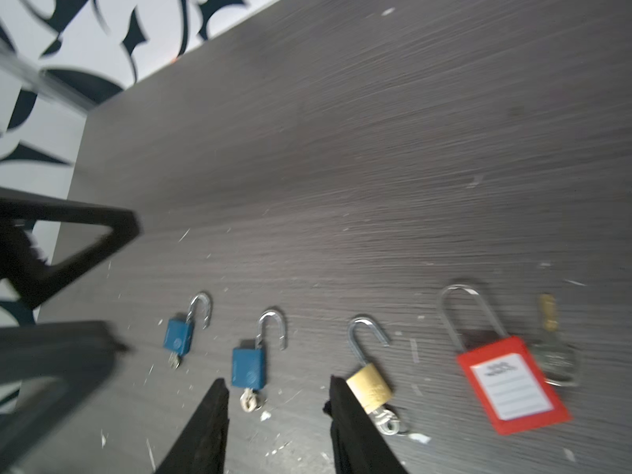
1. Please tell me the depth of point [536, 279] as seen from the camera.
20.9 cm
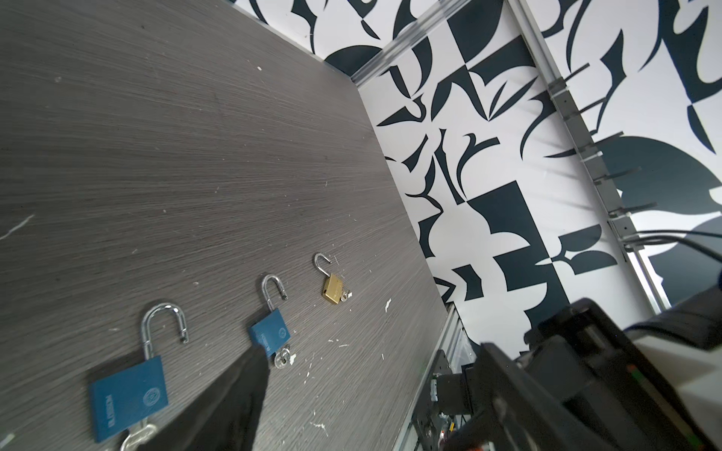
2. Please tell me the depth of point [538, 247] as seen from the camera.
66.5 cm
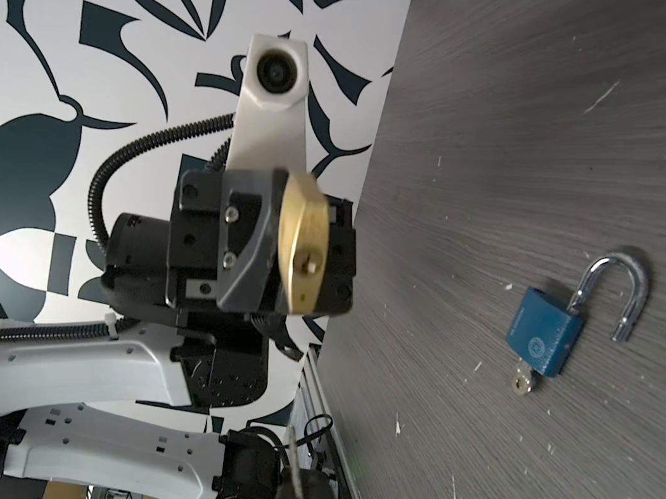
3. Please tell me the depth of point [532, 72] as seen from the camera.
32.5 cm
